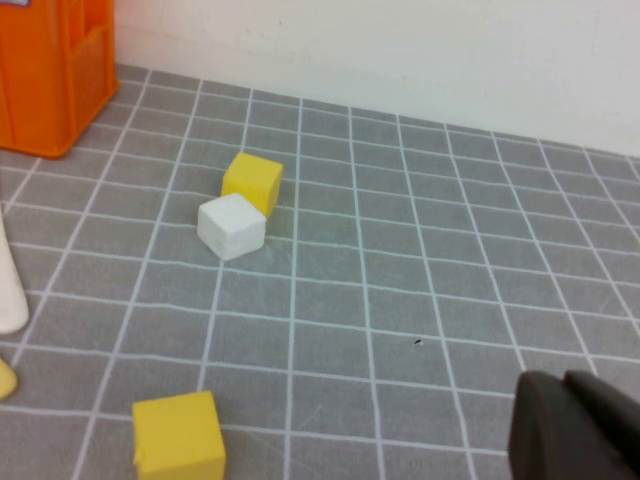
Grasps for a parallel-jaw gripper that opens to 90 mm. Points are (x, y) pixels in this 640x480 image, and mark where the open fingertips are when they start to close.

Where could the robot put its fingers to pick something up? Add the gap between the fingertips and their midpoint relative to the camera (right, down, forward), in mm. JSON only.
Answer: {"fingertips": [[181, 256], [270, 216]], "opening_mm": 80, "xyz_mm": [-63, -12, 424]}

